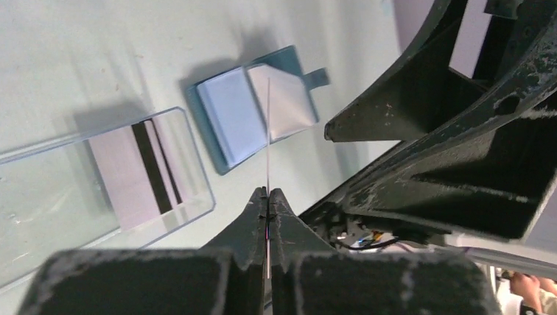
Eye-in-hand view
A straight line from the spot at pixel <477, 277> to the teal-blue folding card holder near <245, 115> would be 34.0 centimeters long.
Of the spot at pixel <441, 129> and the teal-blue folding card holder near <245, 115>, the shallower in depth is the spot at pixel <441, 129>.
Of the spot at pixel <180, 79> and the spot at pixel <312, 81>, the more remote from the camera is the spot at pixel <312, 81>.
Between the spot at pixel <477, 277> and the spot at pixel <129, 59>, the one lying at greater depth is the spot at pixel <129, 59>.
The estimated distance from the spot at pixel <278, 67> to the spot at pixel <129, 59> is 17.0 centimeters.
Comparing how far the spot at pixel <178, 226> and the spot at pixel <278, 67> are from the camera, the nearer is the spot at pixel <178, 226>.
